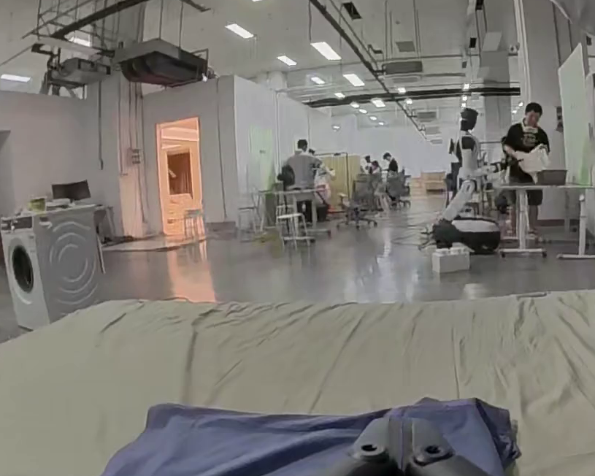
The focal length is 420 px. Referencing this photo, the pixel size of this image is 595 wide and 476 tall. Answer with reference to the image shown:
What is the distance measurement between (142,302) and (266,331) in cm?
67.3

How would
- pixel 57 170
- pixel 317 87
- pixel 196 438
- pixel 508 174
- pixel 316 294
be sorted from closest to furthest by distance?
pixel 196 438 → pixel 316 294 → pixel 508 174 → pixel 57 170 → pixel 317 87

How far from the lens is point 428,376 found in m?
0.739

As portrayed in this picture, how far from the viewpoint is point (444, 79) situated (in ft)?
24.223

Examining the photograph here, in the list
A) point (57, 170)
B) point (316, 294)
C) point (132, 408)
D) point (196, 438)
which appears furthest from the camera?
point (57, 170)

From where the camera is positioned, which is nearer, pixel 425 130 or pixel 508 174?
pixel 508 174

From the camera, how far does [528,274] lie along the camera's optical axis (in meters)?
3.038

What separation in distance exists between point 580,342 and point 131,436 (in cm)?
91.0

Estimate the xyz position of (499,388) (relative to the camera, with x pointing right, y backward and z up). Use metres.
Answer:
(0.349, -0.641, -0.273)

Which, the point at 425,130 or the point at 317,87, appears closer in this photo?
the point at 425,130

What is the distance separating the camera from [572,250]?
359.4 cm

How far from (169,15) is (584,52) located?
729.8 cm

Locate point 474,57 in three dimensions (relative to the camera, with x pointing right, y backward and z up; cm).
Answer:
(323.7, -693.9, 353.0)

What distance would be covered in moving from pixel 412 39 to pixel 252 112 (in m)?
3.580

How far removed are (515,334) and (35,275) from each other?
2.887 m

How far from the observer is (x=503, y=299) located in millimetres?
1113

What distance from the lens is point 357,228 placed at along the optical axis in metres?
6.800

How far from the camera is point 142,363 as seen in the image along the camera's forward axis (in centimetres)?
94.0

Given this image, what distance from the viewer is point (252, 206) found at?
25.195 ft

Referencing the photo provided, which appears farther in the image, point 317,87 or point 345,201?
point 317,87

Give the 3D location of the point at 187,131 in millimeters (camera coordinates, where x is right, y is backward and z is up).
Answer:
(-2217, -7957, 2069)

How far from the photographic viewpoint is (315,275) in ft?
13.320

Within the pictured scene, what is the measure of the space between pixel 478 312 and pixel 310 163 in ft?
19.355
